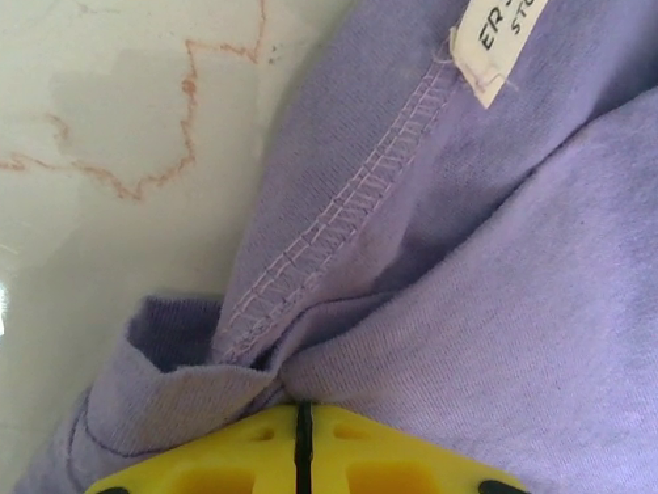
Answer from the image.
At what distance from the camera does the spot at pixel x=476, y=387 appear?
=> The camera is 0.099m from the spot at pixel x=476, y=387.
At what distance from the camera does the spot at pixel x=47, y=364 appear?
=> The camera is 0.081m from the spot at pixel x=47, y=364.
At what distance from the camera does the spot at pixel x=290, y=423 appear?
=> The camera is 0.081m from the spot at pixel x=290, y=423.
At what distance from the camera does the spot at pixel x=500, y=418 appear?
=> The camera is 0.103m from the spot at pixel x=500, y=418.
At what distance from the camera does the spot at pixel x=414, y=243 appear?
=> The camera is 0.092m from the spot at pixel x=414, y=243.
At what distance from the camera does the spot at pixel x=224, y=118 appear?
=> The camera is 0.081m from the spot at pixel x=224, y=118.
